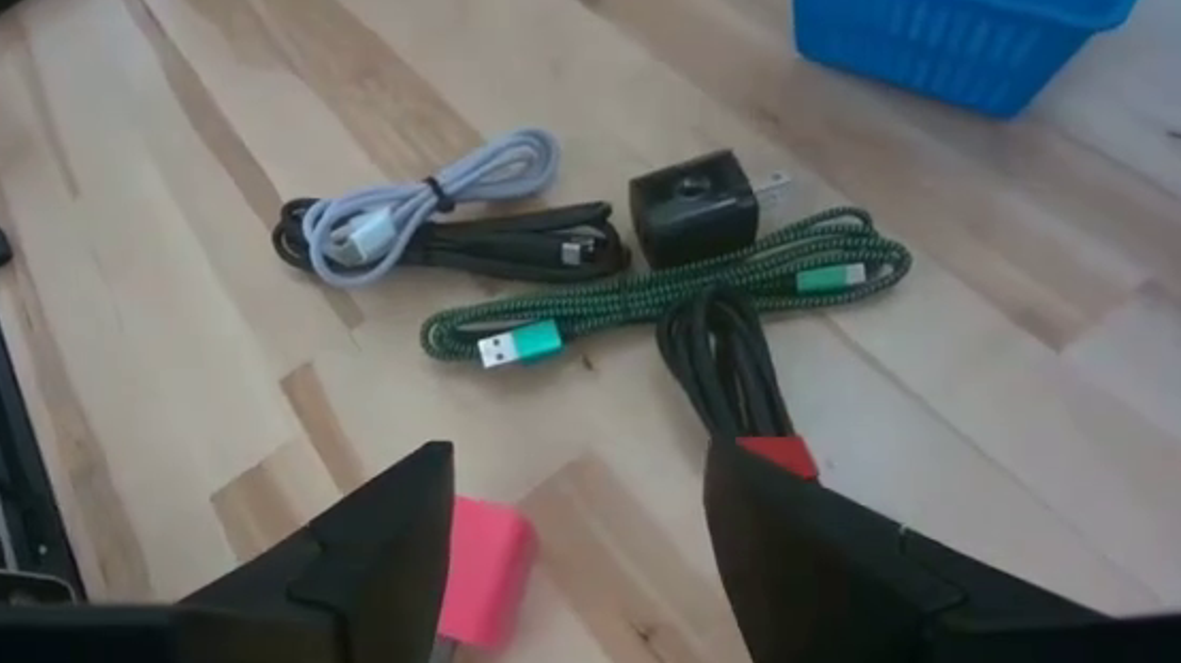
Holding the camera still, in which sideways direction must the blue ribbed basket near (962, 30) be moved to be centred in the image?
left
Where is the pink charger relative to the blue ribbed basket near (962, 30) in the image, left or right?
left
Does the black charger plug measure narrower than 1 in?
no
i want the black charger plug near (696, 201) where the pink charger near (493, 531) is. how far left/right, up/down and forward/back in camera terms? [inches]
2.8 left / 4.2 down / 1.7 back
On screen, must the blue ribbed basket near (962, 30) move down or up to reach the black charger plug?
down
